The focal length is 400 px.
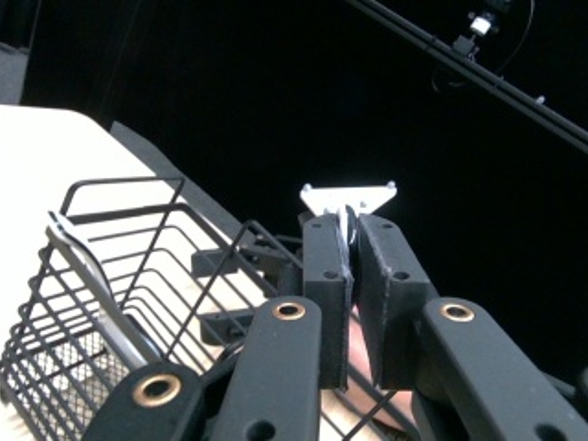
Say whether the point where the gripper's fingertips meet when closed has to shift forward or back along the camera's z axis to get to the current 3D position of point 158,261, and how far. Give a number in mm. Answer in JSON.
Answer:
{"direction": "forward", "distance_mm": 276}

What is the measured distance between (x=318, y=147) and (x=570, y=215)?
2.375 feet

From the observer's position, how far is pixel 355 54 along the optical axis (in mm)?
1155

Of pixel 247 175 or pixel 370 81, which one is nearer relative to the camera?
pixel 370 81

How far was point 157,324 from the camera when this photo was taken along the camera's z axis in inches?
12.85

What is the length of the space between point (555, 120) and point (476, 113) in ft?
0.611

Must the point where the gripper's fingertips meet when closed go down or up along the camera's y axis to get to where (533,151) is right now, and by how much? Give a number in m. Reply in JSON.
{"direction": "up", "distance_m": 0.182}

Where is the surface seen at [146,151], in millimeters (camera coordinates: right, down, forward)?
(-583, -273, 1606)

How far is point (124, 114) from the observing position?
5.244 ft

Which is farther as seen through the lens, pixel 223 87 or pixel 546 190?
pixel 223 87

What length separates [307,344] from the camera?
2.42 inches

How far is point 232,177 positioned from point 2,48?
1.580 metres

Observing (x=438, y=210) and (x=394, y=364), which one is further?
(x=438, y=210)

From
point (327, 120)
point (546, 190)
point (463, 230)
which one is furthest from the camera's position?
point (327, 120)

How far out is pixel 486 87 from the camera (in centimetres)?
95.2

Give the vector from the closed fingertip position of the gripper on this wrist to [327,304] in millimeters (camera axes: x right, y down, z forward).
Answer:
(-8, 9, -34)

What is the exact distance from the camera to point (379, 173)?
3.925ft

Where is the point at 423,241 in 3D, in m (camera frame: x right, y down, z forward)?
(0.387, 0.063, 1.172)

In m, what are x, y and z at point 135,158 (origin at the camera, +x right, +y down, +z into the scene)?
(-0.202, -0.079, 0.519)

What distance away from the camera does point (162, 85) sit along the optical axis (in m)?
1.517

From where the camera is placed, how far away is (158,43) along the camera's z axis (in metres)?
1.481

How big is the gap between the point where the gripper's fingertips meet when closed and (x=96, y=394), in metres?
0.227

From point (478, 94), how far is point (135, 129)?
125.4cm

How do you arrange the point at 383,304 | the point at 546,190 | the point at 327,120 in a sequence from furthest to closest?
1. the point at 327,120
2. the point at 546,190
3. the point at 383,304

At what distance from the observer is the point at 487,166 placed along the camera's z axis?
104.2 cm

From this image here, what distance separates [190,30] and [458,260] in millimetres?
1181

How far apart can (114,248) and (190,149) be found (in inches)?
47.58
